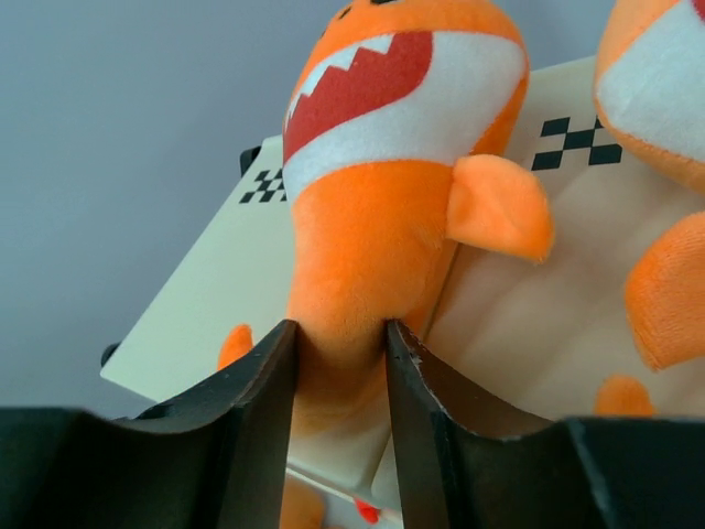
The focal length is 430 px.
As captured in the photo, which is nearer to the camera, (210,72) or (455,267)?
(455,267)

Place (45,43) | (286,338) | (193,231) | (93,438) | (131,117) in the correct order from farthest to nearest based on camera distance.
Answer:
(193,231) > (131,117) > (45,43) > (286,338) > (93,438)

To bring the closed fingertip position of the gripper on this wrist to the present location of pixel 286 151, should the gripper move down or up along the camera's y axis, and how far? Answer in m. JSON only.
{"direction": "up", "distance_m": 0.064}

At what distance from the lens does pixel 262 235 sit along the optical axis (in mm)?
289

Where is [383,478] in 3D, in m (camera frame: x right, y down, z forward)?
(0.011, 0.071, 0.144)

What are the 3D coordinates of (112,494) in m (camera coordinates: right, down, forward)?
(-0.021, 0.020, 0.038)

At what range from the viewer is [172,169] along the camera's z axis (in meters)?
0.58

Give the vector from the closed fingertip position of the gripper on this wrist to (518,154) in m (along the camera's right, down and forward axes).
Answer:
(0.084, -0.075, 0.060)

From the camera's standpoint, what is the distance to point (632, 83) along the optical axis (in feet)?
0.39

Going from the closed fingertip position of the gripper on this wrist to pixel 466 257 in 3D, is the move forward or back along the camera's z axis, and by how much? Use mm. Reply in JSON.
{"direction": "forward", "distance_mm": 37}

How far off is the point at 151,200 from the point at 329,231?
1.719 feet

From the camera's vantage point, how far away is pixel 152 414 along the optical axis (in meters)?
0.07

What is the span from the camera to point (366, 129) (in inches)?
5.42

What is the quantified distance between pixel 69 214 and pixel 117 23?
0.782ft

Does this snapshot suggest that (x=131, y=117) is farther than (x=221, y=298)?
Yes

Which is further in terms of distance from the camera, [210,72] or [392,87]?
[210,72]

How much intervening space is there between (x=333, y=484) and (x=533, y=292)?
10.1cm

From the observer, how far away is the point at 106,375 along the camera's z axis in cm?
28.2

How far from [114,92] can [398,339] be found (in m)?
0.54

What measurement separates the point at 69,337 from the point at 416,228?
66.1 cm

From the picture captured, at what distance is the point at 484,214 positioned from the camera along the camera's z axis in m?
0.13

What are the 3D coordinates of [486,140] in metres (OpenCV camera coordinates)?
(0.044, -0.042, 0.141)

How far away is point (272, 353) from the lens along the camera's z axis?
10.8 cm

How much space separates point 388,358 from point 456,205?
0.05 m

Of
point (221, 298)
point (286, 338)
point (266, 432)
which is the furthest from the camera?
point (221, 298)

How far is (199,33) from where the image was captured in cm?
51.7

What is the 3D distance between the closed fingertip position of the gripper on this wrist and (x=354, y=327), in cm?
1.9
